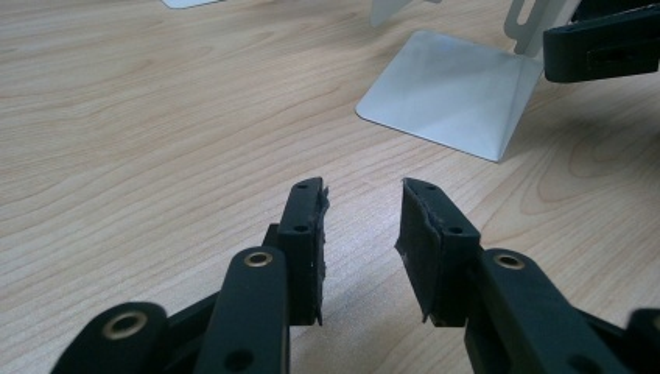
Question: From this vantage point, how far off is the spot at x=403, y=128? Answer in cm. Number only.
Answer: 19.3

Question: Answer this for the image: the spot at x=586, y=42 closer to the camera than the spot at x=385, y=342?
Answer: No

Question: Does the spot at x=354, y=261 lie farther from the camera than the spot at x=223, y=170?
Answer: No

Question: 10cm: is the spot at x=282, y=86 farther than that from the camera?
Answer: Yes

